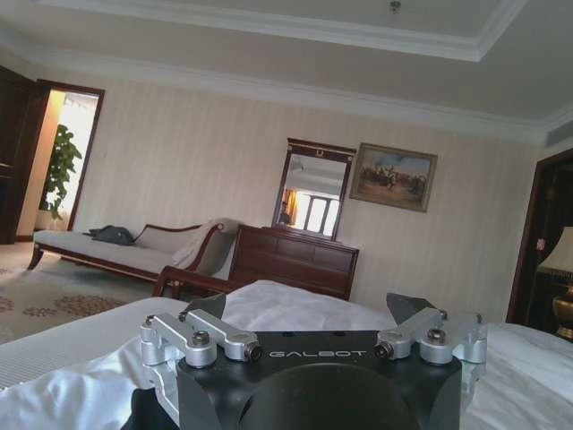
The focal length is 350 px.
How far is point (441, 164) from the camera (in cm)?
346.5
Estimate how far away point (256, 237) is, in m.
3.230
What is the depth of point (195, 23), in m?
2.880
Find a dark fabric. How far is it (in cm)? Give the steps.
Position in the image: (114, 235)
Opposite edges: (89, 229), (132, 238)
Size in the image = sqrt((132 - 89)**2 + (238 - 229)**2) = 44 px
Real size ~ 47.7 cm
Distance from the camera = focal length * real size / size in the image = 350 * 47.7 / 44 = 379.4 cm
